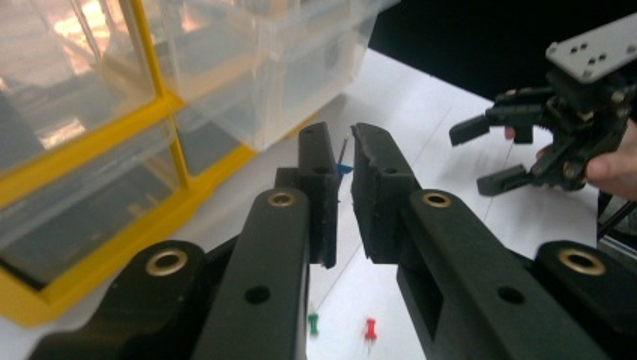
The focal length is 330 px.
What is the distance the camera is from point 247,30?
0.135 metres

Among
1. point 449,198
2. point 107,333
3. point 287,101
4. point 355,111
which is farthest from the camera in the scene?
point 355,111

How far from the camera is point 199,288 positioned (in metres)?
0.061

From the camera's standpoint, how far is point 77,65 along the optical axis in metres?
0.164

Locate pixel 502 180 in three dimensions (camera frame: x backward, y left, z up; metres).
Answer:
(-0.287, -0.163, 0.000)

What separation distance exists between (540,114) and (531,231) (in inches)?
4.76

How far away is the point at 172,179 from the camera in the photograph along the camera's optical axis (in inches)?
10.28

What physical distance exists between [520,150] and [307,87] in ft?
1.162

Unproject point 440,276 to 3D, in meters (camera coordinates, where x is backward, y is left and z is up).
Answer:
(-0.062, -0.023, -0.019)

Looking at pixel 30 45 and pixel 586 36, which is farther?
pixel 586 36

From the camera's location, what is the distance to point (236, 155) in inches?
12.44

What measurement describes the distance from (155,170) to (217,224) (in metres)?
0.077

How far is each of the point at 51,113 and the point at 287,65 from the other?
123 millimetres

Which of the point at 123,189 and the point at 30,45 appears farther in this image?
the point at 123,189

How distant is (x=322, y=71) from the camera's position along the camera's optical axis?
0.684 feet

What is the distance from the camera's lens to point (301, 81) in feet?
0.621

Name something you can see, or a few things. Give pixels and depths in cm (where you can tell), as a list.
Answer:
- red push pin (368, 329): 24.9 cm
- green push pin (313, 323)
- blue push pin (343, 167)

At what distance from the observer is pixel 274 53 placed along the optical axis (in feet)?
0.462
